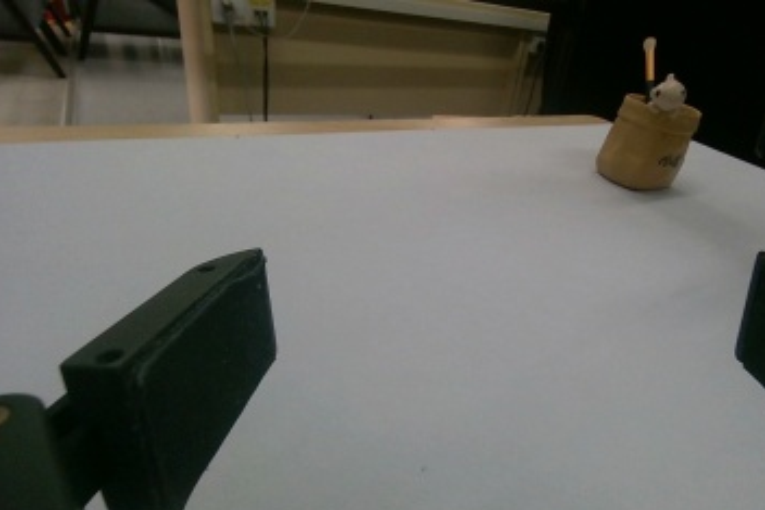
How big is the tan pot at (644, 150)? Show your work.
Physical size ~ 7.3 cm
Edge pixels: (628, 188), (660, 112)
Apparent size = sqrt((660 - 628)**2 + (188 - 112)**2) = 82 px
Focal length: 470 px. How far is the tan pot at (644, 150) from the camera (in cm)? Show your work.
Distance from the camera = focal length * physical size / apparent size = 470 * 7.3 / 82 = 41.8 cm
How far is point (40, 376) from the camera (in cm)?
17.2
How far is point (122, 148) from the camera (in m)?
0.348
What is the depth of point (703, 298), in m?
0.303
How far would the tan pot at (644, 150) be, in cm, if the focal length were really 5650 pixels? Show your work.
Distance from the camera = focal length * physical size / apparent size = 5650 * 7.3 / 82 = 503.0 cm
